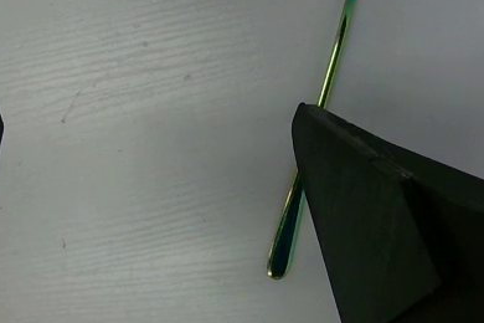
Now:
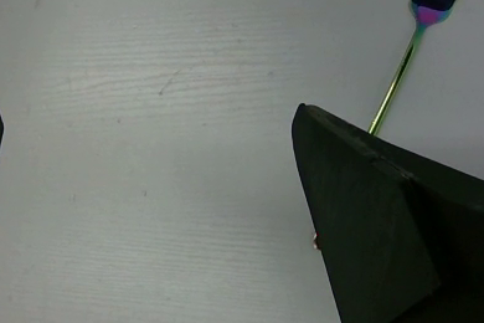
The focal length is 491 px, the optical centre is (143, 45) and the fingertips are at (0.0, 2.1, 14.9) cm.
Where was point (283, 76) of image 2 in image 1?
[203, 77]
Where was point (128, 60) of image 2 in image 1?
[19, 87]
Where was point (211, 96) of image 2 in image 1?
[122, 115]
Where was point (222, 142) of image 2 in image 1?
[144, 168]
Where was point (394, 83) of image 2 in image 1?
[332, 64]
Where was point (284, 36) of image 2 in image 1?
[197, 29]
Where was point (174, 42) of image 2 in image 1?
[69, 57]
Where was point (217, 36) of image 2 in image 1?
[119, 42]
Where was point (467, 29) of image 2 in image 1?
out of view
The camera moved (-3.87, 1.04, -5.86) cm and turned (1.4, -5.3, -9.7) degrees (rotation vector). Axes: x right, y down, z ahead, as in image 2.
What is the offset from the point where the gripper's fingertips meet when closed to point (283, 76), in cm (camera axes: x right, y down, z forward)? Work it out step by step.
Match in image 1: (203, 77)
Lens distortion: small
Corrected for the turn = (203, 77) rotated by (-1.4, 5.3, 9.7) degrees = (242, 103)
Disparity in x = 242 − 283 = -41 px
Pixels from centre = 242 − 143 = 99 px
Depth = (focal length × move right − pixels from centre × move ahead) / disparity = (491 × (-3.87) − 99 × (-5.86)) / (-41) = (-1900.17 − (-580.14)) / (-41) = -1320.03 / (-41) = 32.2 cm
Right of the camera = (x − centre x) × depth / focal length = (283 − 143) × 32.2 / 491 = 9.2 cm
Down from the camera = (y − centre y) × depth / focal length = (76 − 45) × 32.2 / 491 = 2.0 cm
From the fingertips = (right, down, depth) − fingertips = (9.2, 2.0, 32.2) − (0.0, 2.1, 14.9) = (9.2, -0.1, 17.3) cm
Between the fingers? no
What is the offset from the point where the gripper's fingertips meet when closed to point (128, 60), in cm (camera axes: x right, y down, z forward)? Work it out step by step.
Match in image 1: (19, 87)
Lens distortion: small
Corrected for the turn = (19, 87) rotated by (-1.4, 5.3, 9.7) degrees = (60, 81)
Disparity in x = 60 − 128 = -68 px
Pixels from centre = 60 − 143 = -83 px
Depth = (focal length × move right − pixels from centre × move ahead) / disparity = (491 × (-3.87) − (-83) × (-5.86)) / (-68) = (-1900.17 − 486.38) / (-68) = -2386.55 / (-68) = 35.1 cm
Right of the camera = (x − centre x) × depth / focal length = (128 − 143) × 35.1 / 491 = -1.1 cm
Down from the camera = (y − centre y) × depth / focal length = (60 − 45) × 35.1 / 491 = 1.1 cm
From the fingertips = (right, down, depth) − fingertips = (-1.1, 1.1, 35.1) − (0.0, 2.1, 14.9) = (-1.1, -1.0, 20.2) cm
Between the fingers? no
